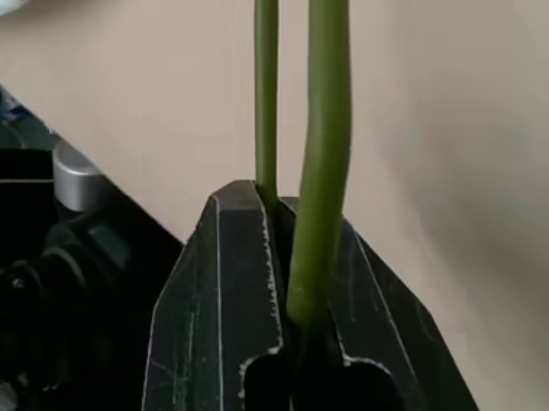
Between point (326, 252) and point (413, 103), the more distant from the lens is point (413, 103).
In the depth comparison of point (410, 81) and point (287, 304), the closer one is point (287, 304).
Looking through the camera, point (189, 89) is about 175 millimetres away.
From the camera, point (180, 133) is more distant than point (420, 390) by 123 millimetres.
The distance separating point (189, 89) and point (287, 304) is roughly 123 millimetres.
